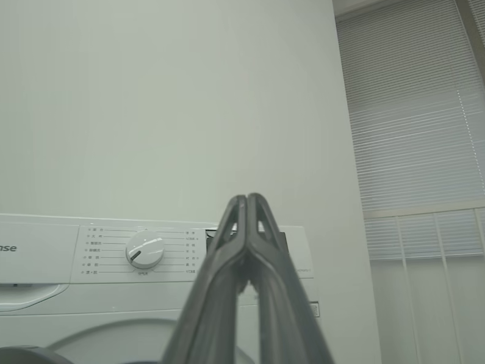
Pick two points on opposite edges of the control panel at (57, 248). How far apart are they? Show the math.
Real size ≈ 9.3 cm
Endpoints: (56, 284), (59, 217)
Size in the image = √((59 − 56)² + (284 − 217)²) = 67 px
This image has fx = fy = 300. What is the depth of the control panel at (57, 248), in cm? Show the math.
Distance = focal length × real size ÷ size in the image = 300 × 9.3 ÷ 67 = 41.6 cm
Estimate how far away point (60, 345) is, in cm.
38.9
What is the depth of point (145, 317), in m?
0.433
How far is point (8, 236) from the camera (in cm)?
40.1
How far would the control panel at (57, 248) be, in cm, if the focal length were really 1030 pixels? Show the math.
Distance = focal length × real size ÷ size in the image = 1030 × 9.3 ÷ 67 = 143.0 cm
